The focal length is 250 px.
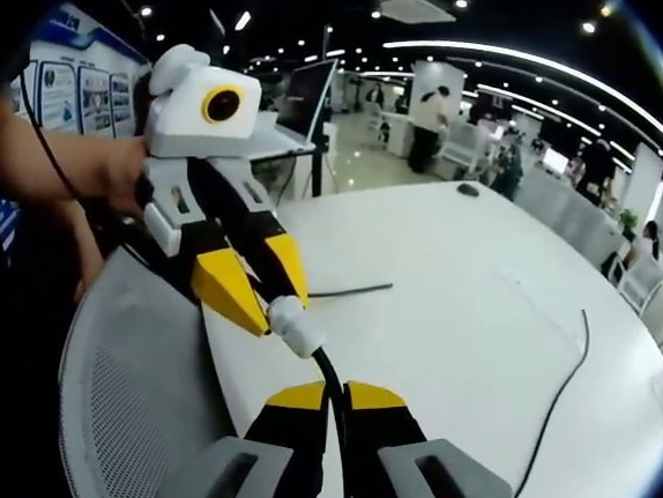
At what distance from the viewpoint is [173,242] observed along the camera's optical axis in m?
0.107

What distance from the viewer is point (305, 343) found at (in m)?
0.109

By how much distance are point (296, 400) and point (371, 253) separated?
0.424 metres

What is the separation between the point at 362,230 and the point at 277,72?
5.858 metres

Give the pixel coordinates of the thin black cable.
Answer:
(336, 403)

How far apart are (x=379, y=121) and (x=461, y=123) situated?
81.32 inches

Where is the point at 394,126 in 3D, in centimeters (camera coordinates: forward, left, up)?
(372.7, -107.8, 211.0)

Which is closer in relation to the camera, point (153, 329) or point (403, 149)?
point (153, 329)

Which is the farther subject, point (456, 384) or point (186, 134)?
point (456, 384)

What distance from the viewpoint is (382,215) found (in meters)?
0.628

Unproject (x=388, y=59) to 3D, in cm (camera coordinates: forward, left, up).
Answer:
(454.9, -141.1, 467.7)

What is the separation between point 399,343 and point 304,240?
286 mm

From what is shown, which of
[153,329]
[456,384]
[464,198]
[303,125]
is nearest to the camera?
[153,329]

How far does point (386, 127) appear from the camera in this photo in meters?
4.033

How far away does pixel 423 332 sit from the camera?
13.32 inches

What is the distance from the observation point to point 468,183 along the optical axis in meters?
1.027

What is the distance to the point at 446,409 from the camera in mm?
236

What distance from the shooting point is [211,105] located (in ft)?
0.386
